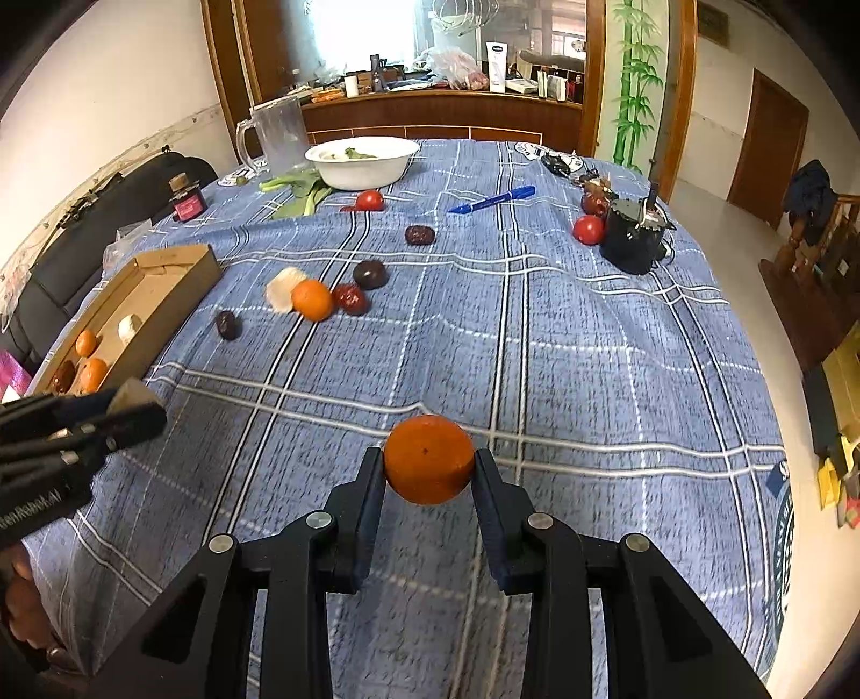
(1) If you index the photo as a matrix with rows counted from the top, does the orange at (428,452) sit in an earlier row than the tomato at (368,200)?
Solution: No.
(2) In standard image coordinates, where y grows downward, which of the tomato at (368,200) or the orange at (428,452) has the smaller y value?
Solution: The tomato.
